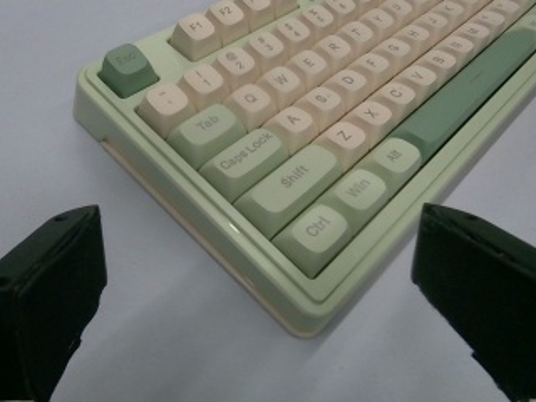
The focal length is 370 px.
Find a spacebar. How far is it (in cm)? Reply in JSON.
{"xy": [439, 118], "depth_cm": 15.2}
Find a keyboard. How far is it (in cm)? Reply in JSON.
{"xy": [293, 114], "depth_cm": 14.6}
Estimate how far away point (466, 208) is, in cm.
16.0
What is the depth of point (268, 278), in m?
0.117
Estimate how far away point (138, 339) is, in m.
0.125
